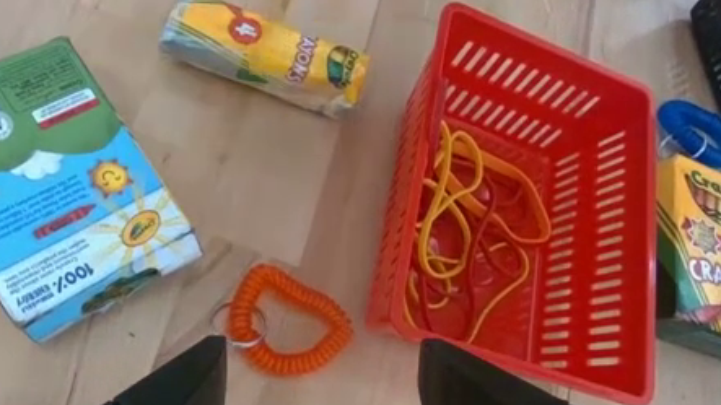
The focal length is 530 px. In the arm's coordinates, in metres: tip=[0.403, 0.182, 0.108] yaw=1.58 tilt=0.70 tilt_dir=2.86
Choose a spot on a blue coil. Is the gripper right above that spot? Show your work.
Blue coil: pixel (700, 130)
Going straight down, the gripper lands at: (239, 394)
Offset right in the image ≈ 0.282 m
Offset up in the image ≈ 0.161 m
Image right, in the arm's axes = (cos(yaw), sin(yaw)) = (cos(1.58), sin(1.58)) = (-0.009, 1.000)
Image up, in the arm's axes = (-sin(yaw), cos(yaw)) = (-1.000, -0.009)
Move = offset right × image right + offset up × image up = 0.282 × (-0.009, 1.000) + 0.161 × (-1.000, -0.009) = (-0.164, 0.281) m
Target = tip + move = (0.403, 0.182) + (-0.164, 0.281) = (0.239, 0.463) m
Length of the move = √((-0.164)² + 0.281²) = 0.325 m
Lined up (within 0.02 m)? 0.325 ≥ 0.02, so no
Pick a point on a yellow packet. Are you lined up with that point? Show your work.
Yellow packet: pixel (262, 44)
Going straight down, the gripper lands at: (239, 394)
Offset right in the image ≈ 0.002 m
Offset up in the image ≈ 0.151 m
Image right, in the arm's axes = (cos(yaw), sin(yaw)) = (cos(1.58), sin(1.58)) = (-0.009, 1.000)
Image up, in the arm's axes = (-sin(yaw), cos(yaw)) = (-1.000, -0.009)
Move = offset right × image right + offset up × image up = 0.002 × (-0.009, 1.000) + 0.151 × (-1.000, -0.009) = (-0.151, 0.001) m
Target = tip + move = (0.403, 0.182) + (-0.151, 0.001) = (0.252, 0.183) m
Length of the move = √((-0.151)² + 0.001²) = 0.151 m
Lined up (within 0.02 m)? 0.151 ≥ 0.02, so no
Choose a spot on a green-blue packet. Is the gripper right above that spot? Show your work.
Green-blue packet: pixel (41, 176)
Going straight down, the gripper lands at: (239, 394)
Offset right in the image ≈ -0.081 m
Offset up in the image ≈ 0.076 m
Image right, in the arm's axes = (cos(yaw), sin(yaw)) = (cos(1.58), sin(1.58)) = (-0.009, 1.000)
Image up, in the arm's axes = (-sin(yaw), cos(yaw)) = (-1.000, -0.009)
Move = offset right × image right + offset up × image up = -0.081 × (-0.009, 1.000) + 0.076 × (-1.000, -0.009) = (-0.075, -0.082) m
Target = tip + move = (0.403, 0.182) + (-0.075, -0.082) = (0.328, 0.100) m
Length of the move = √((-0.075)² + (-0.082)²) = 0.111 m
Lined up (within 0.02 m)? 0.111 ≥ 0.02, so no
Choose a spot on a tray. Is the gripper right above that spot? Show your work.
Tray: pixel (516, 199)
Going straight down, the gripper lands at: (239, 394)
Offset right in the image ≈ 0.144 m
Offset up in the image ≈ 0.102 m
Image right, in the arm's axes = (cos(yaw), sin(yaw)) = (cos(1.58), sin(1.58)) = (-0.009, 1.000)
Image up, in the arm's axes = (-sin(yaw), cos(yaw)) = (-1.000, -0.009)
Move = offset right × image right + offset up × image up = 0.144 × (-0.009, 1.000) + 0.102 × (-1.000, -0.009) = (-0.103, 0.143) m
Target = tip + move = (0.403, 0.182) + (-0.103, 0.143) = (0.300, 0.325) m
Length of the move = √((-0.103)² + 0.143²) = 0.176 m
Lined up (within 0.02 m)? 0.176 ≥ 0.02, so no
